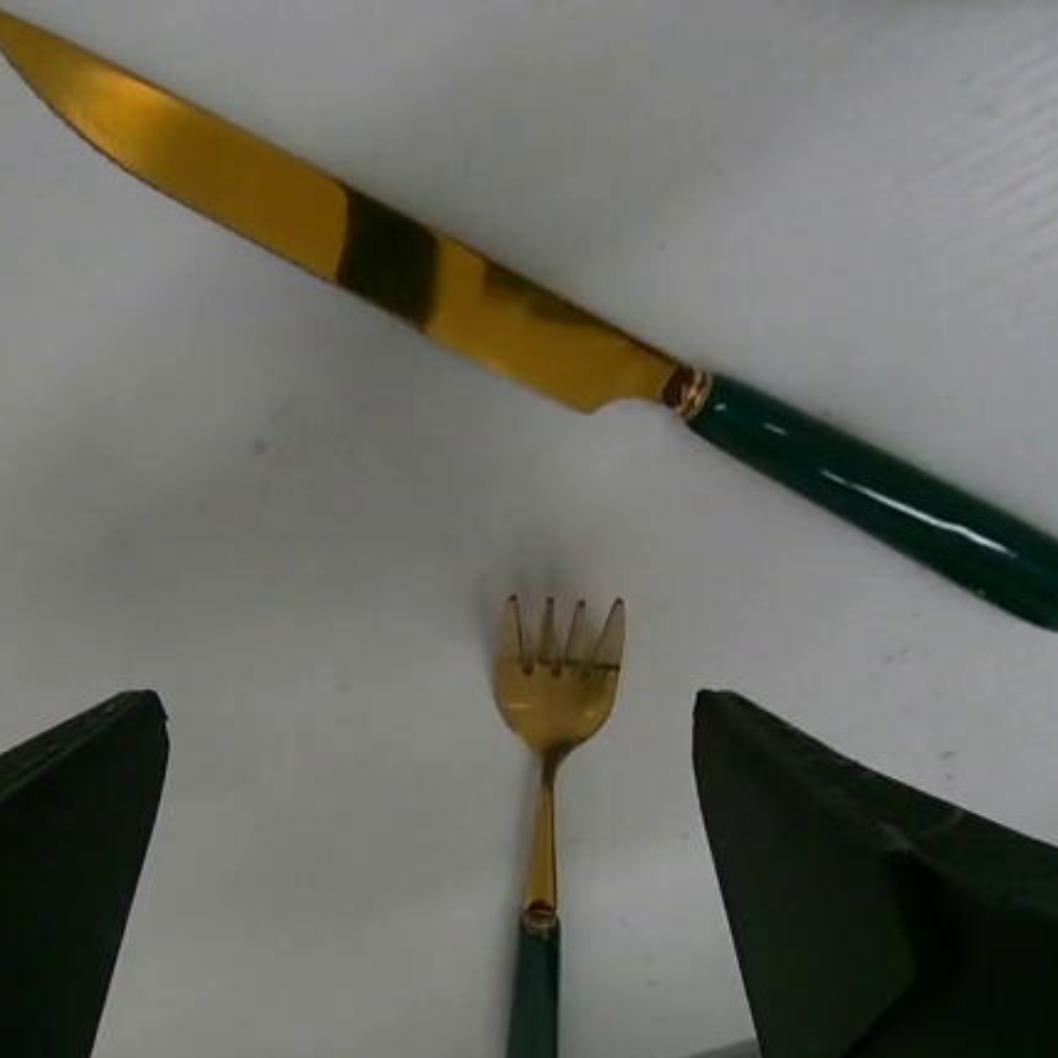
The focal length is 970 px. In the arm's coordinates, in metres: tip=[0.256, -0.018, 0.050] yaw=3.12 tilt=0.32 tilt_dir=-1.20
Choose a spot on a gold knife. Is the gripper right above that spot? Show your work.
Gold knife: pixel (236, 179)
Going straight down, the gripper lands at: (454, 578)
Gap right in the picture: about -0.032 m
Gap up in the picture: about 0.070 m
Picture right, in the arm's axes = (cos(yaw), sin(yaw)) = (cos(3.12), sin(3.12)) = (-1.000, 0.022)
Picture up, in the arm's axes = (-sin(yaw), cos(yaw)) = (-0.022, -1.000)
Move = gap right * picture right + gap up * picture up = -0.032 * (-1.000, 0.022) + 0.070 * (-0.022, -1.000) = (0.030, -0.071) m
New position = tip + move = (0.256, -0.018) + (0.030, -0.071) = (0.286, -0.089) m
Distance to move = sqrt(0.030^2 + (-0.071)^2) = 0.077 m
Lined up (within 0.02 m)? 0.077 >= 0.02, so no
